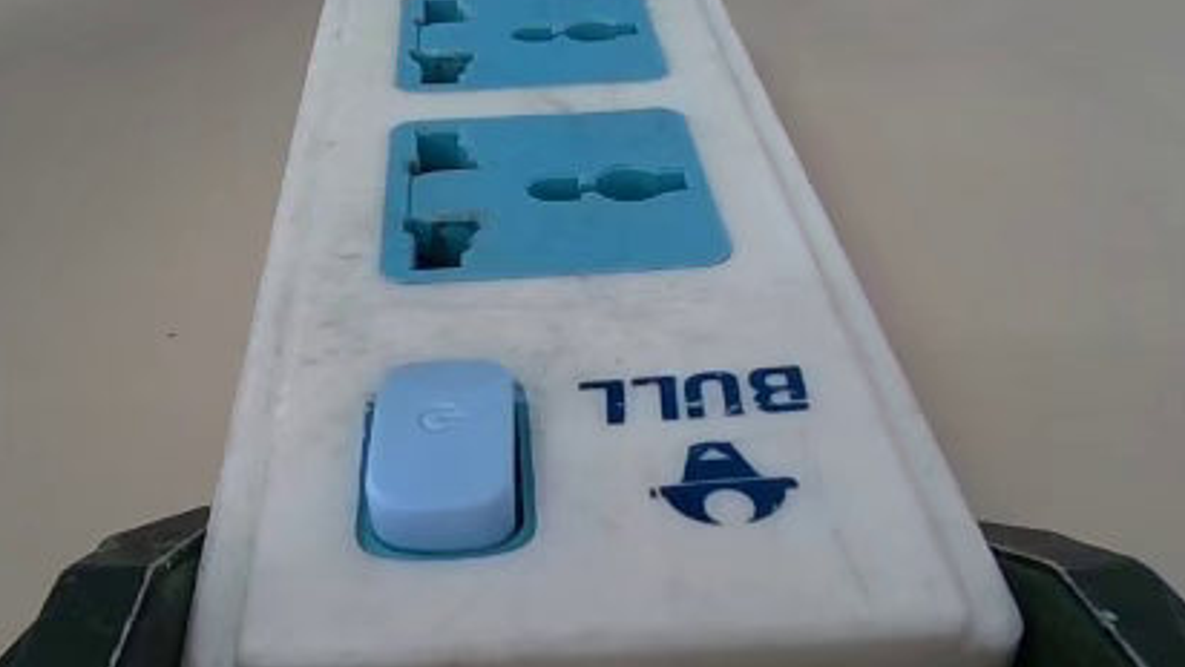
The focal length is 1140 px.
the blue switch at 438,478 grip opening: 1 centimeter
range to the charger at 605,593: 7 centimeters
